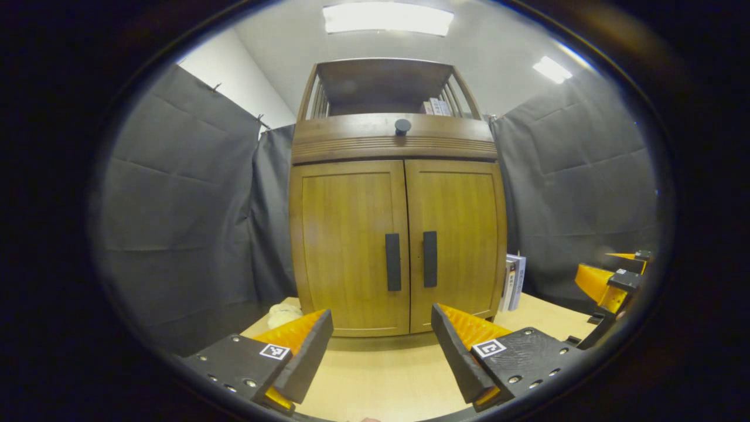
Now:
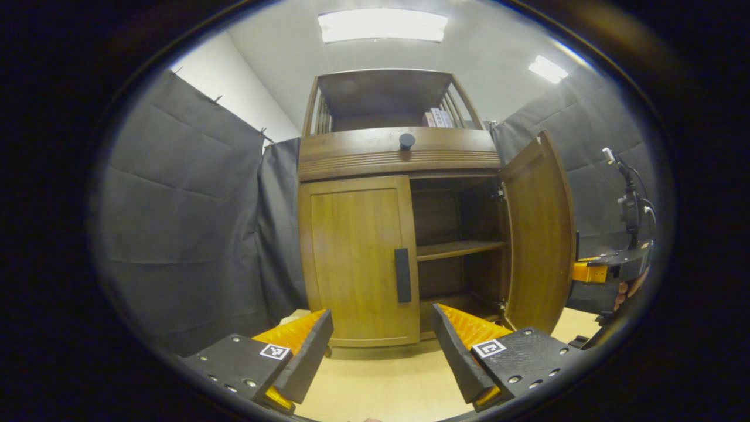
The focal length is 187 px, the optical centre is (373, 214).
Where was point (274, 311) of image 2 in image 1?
[264, 299]
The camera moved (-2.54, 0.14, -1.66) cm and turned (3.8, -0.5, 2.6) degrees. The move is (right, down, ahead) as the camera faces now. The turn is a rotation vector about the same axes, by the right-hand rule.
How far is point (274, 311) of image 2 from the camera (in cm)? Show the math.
Match in image 1: (264, 299)
Lens distortion: too large to triangulate
Estimated depth ≈ 84.9 cm
